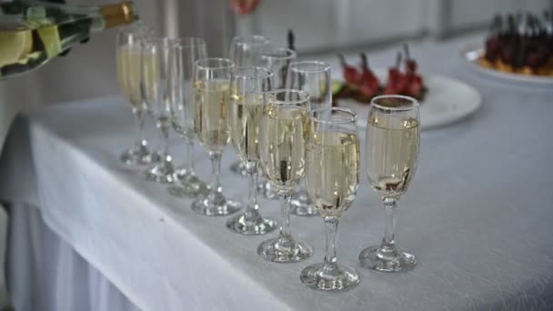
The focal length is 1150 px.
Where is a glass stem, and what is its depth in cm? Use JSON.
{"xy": [252, 192], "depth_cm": 141.4}
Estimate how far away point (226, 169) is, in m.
1.595
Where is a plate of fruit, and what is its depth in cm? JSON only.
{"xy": [408, 84], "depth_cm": 181.6}
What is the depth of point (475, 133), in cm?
171.4
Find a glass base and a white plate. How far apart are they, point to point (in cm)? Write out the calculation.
Glass base: at (329, 276), depth ≈ 128.1 cm
White plate: at (435, 101), depth ≈ 183.6 cm
Gap in the image plane ≈ 29.6 cm
Depth gap = 183.6 − 128.1 = 55.5 cm
Straight-line distance = √(gap in the image plane² + depth gap²) = √(29.6² + 55.5²) = 62.9 cm
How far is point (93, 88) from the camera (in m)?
2.030
